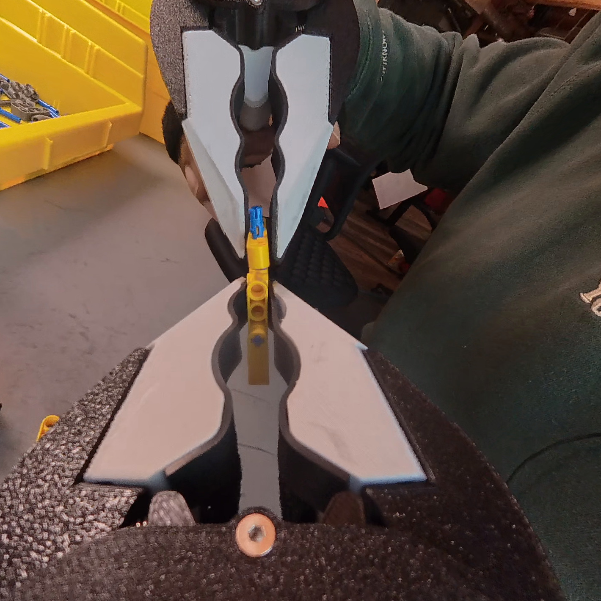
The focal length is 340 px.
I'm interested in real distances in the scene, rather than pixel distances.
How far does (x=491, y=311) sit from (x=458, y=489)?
19.5cm

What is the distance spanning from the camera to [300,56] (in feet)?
0.521

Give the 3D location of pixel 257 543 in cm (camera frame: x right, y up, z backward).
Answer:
(-0.7, -3.7, -5.0)

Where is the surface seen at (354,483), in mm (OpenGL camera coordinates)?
(9, -35, -63)

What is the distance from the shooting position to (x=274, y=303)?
5.00 inches

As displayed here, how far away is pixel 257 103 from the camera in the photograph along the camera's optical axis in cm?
18.7

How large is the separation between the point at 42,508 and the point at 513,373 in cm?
22.4

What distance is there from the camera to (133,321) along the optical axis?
8.55 inches

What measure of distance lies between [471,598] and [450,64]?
42.6cm

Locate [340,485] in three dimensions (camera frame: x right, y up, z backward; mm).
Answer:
(7, -36, -65)

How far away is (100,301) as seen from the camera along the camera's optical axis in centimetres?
21.3

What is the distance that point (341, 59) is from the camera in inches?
6.38

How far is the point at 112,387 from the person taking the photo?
0.253 ft

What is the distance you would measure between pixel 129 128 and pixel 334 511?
37.6 cm

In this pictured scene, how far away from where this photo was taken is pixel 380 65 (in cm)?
31.5

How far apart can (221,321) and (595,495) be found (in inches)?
7.18

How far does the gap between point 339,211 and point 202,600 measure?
1299 mm

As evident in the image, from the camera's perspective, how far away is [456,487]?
0.211ft
